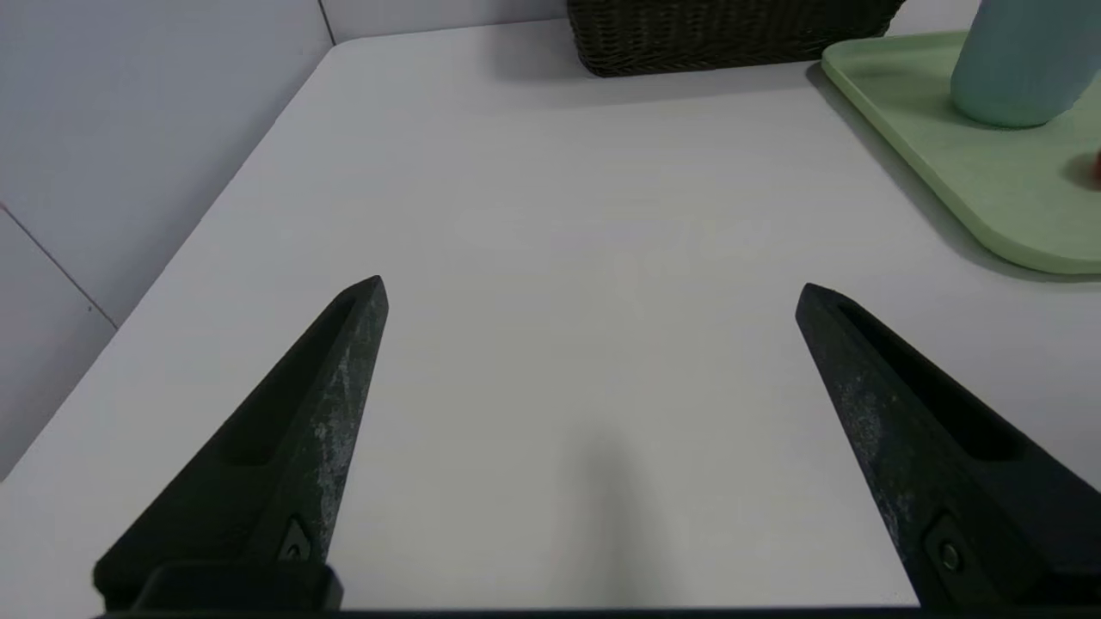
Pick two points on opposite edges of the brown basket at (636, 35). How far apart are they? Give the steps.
Actual size ~ 21.4 cm
Edges: (575, 38), (855, 38)
Apparent size = 855 - 575 = 280 px
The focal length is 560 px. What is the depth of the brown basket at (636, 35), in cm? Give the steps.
Depth = focal length * actual size / apparent size = 560 * 21.4 / 280 = 42.8 cm
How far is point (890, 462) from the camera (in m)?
0.09
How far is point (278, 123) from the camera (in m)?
0.45
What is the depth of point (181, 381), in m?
0.25
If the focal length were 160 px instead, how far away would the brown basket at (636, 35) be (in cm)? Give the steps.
Depth = focal length * actual size / apparent size = 160 * 21.4 / 280 = 12.2 cm
